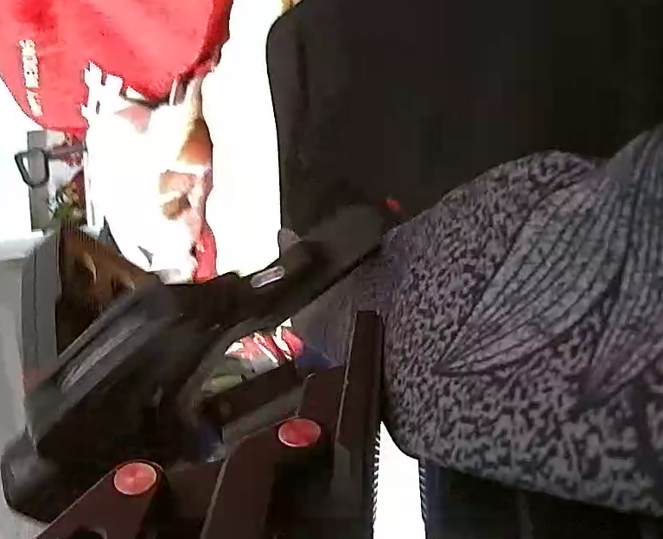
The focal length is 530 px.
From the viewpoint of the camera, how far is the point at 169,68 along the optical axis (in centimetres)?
87.6

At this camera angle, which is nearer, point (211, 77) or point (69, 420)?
point (69, 420)

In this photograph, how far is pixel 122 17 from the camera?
0.770 meters

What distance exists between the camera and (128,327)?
0.114 m

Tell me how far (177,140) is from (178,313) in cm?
86.4

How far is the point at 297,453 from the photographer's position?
0.256ft

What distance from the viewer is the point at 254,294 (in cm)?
12.4

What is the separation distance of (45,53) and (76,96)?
21.3 cm

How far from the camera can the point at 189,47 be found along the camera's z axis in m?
0.778

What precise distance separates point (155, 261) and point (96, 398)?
45.53 inches

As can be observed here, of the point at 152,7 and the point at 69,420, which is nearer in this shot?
the point at 69,420

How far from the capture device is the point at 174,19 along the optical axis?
709 mm

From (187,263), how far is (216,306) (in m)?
1.094

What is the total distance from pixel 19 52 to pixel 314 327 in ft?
3.762

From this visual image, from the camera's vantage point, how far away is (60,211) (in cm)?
293.1

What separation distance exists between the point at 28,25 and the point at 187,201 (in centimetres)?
48.9

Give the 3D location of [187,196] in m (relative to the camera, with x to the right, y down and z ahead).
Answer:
(-0.284, -0.136, 1.009)

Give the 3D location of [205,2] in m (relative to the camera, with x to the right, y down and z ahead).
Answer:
(-0.183, -0.357, 0.647)

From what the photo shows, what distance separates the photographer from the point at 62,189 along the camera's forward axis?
287.4 centimetres

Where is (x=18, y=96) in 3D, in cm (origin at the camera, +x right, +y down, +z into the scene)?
(-85.9, -42.3, 119.7)
